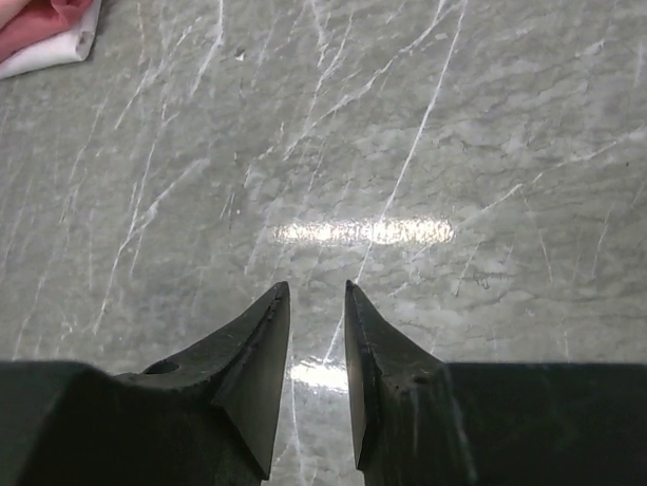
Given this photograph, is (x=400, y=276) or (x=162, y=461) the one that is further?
(x=400, y=276)

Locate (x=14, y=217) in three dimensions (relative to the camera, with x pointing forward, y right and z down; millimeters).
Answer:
(599, -446, -37)

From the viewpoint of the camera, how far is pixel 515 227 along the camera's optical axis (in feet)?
0.92

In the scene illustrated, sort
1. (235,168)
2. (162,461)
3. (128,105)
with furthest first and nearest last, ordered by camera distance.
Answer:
1. (128,105)
2. (235,168)
3. (162,461)

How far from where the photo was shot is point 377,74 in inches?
13.52

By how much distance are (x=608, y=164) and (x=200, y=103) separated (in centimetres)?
37.4

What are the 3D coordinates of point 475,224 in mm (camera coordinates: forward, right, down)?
(294, 108, -13)

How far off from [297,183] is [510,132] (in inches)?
6.97

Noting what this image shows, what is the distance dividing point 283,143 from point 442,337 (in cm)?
21.9

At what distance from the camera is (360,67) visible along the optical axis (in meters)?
0.35

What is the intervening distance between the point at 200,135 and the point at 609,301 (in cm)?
38.6

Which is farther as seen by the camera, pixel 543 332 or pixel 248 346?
pixel 543 332

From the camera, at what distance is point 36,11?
0.52 m

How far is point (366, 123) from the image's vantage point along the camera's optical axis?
343mm

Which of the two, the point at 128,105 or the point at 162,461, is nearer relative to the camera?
the point at 162,461

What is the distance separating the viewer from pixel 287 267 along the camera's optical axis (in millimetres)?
366

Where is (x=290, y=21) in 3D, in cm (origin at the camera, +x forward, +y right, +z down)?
(39.2, -3.1, -21.0)

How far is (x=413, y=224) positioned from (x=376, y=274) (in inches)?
1.90

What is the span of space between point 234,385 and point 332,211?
0.931 feet

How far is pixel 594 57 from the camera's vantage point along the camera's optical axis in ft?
0.88

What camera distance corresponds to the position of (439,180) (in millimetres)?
309

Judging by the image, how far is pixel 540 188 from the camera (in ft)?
0.91

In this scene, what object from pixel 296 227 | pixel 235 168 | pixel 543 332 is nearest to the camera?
pixel 543 332
